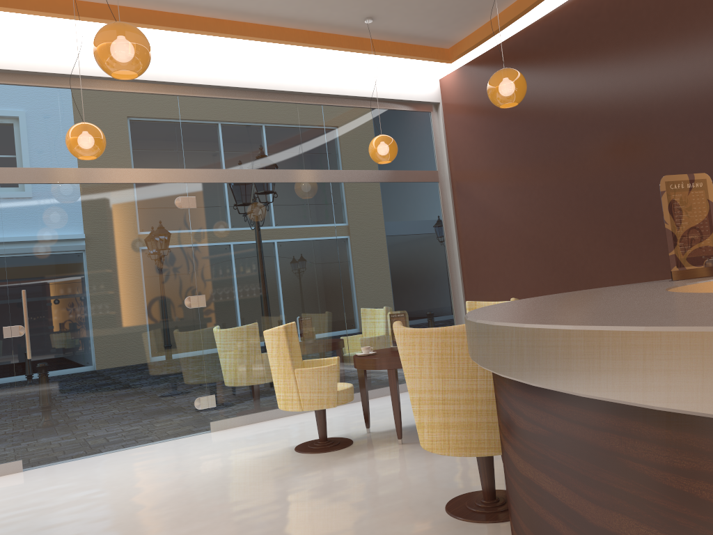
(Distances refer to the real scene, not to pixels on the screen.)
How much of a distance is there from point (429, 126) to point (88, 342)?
472 cm

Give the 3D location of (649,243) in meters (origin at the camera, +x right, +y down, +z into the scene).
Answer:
(2.54, -0.21, 5.35)

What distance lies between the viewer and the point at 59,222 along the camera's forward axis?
5613 millimetres

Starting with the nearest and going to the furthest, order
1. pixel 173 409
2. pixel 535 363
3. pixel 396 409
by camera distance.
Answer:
pixel 535 363 → pixel 396 409 → pixel 173 409

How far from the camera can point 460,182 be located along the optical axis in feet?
25.0

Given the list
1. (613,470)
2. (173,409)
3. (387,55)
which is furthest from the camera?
(387,55)

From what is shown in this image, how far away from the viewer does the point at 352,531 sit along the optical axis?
3114 millimetres

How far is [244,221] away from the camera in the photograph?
255 inches

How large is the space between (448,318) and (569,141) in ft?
8.60

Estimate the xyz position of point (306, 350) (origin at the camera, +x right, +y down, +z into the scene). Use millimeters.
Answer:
(-547, 894, 6688)

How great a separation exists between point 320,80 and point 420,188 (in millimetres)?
1784

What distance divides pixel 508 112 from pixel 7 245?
5176mm

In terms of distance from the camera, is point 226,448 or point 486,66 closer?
point 226,448

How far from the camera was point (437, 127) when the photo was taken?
7.87m

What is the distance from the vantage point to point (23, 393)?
210 inches

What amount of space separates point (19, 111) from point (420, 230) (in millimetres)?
4438

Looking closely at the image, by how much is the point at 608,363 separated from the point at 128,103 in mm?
6051

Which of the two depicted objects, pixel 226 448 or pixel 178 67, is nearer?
pixel 226 448

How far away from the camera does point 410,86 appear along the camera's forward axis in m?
7.61

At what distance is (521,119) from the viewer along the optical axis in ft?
21.9

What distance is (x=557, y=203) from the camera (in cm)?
631

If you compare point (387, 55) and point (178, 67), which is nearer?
point (178, 67)

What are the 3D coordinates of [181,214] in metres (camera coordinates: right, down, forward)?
(-1.75, -0.52, 6.17)
